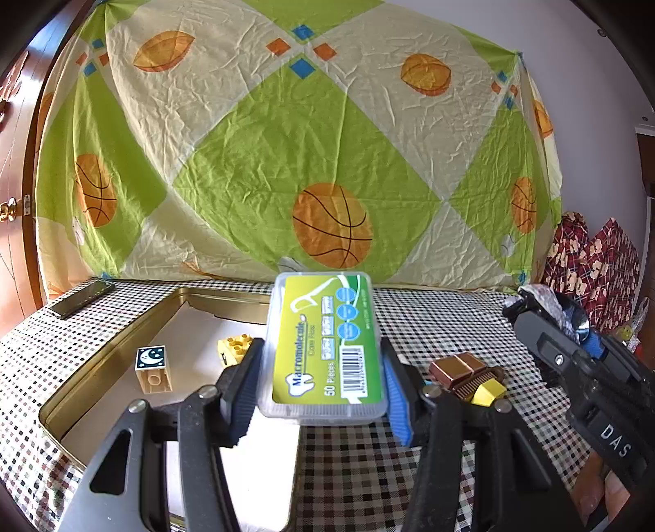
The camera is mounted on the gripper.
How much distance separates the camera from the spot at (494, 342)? The depth is 33.9 centimetres.
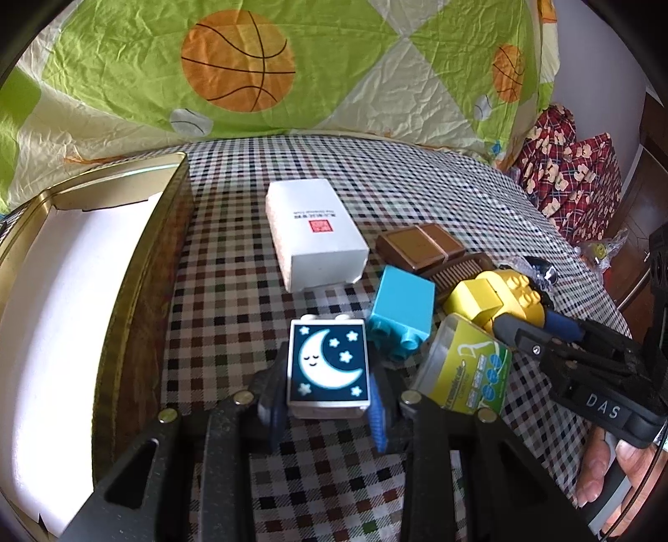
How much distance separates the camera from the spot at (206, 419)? The depth is 7.0 centimetres.
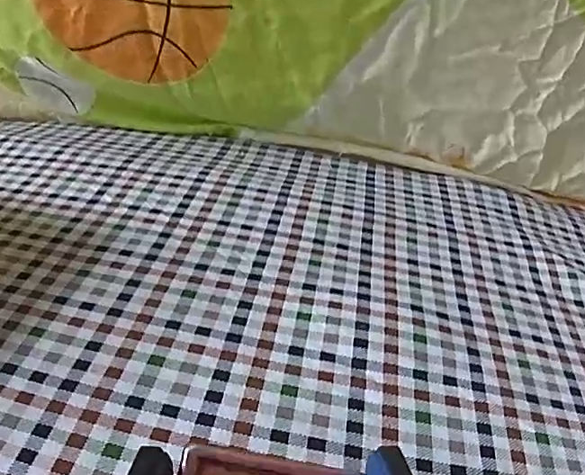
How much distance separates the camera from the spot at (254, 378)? The depth is 21.4 centimetres.
